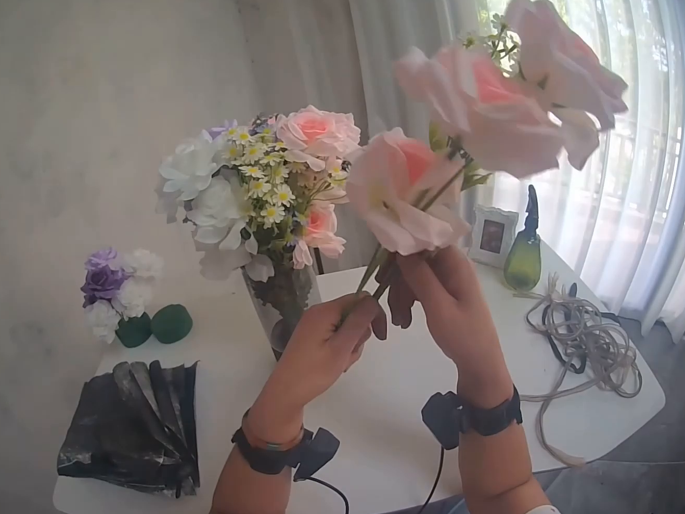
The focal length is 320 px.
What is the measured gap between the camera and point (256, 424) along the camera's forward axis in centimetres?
25.1

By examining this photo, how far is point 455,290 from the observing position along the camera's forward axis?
225 mm

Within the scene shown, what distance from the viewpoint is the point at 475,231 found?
27.90 inches

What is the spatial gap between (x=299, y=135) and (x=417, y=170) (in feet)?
0.55

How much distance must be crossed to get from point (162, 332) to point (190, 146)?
522 millimetres

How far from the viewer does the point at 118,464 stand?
1.020 ft

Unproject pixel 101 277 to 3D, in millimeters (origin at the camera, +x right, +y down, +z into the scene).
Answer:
(-462, 33, 487)

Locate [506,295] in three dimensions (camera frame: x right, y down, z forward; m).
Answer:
(0.341, 0.074, 0.596)

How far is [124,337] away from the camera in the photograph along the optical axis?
594 millimetres

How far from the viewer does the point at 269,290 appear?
0.40 metres

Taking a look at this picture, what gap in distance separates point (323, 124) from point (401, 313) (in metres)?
0.20

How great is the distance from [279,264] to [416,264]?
0.647ft

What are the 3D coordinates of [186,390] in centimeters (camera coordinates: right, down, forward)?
(-27.3, 23.7, 48.2)

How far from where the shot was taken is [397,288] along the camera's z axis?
271 millimetres

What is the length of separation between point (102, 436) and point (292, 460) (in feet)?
1.17

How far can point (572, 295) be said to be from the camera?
1.799ft

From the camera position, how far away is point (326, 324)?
256mm
